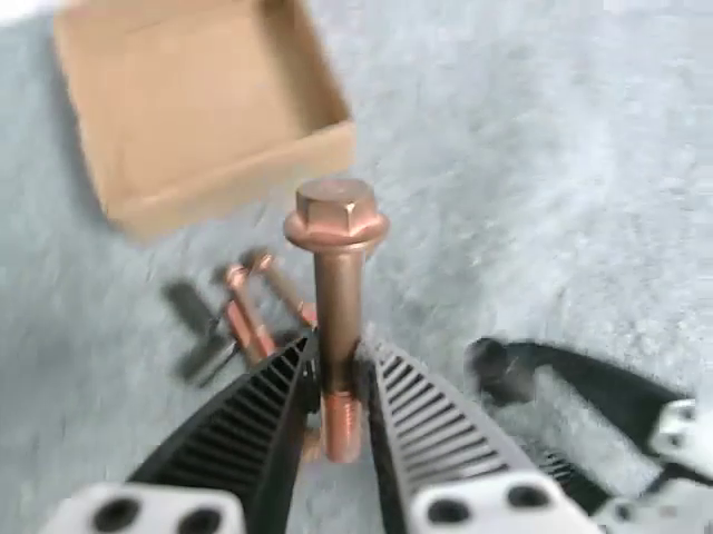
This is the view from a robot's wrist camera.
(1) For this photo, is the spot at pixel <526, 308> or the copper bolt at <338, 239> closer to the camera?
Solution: the copper bolt at <338, 239>
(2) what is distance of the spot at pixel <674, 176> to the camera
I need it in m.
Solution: 0.347 m
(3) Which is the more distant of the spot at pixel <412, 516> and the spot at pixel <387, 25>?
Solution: the spot at pixel <387, 25>
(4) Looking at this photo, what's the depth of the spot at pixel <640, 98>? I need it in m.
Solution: 0.361 m
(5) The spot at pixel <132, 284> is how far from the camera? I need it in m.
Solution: 0.329 m
